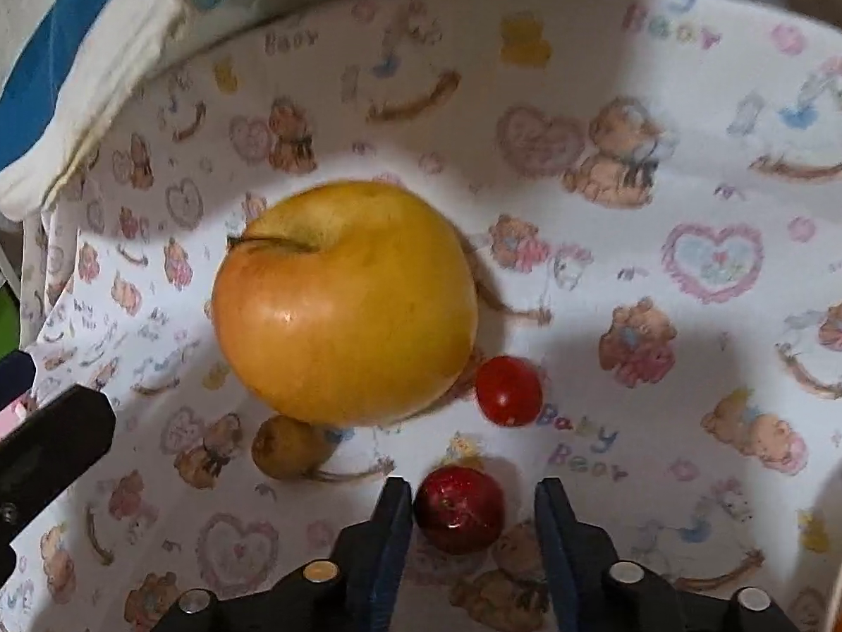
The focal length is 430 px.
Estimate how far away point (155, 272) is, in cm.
23.0
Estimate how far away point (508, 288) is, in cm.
17.0
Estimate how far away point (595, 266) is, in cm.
15.1
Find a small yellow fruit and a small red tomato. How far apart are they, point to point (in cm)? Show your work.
Small yellow fruit: pixel (287, 448), depth ≈ 13.7 cm
Small red tomato: pixel (510, 393), depth ≈ 14.8 cm
Difference in the image plane ≈ 7.8 cm
Depth difference = 14.8 − 13.7 = 1.1 cm
Total distance = √(difference in the image plane² + depth difference²) = √(7.8² + 1.1²) = 7.9 cm
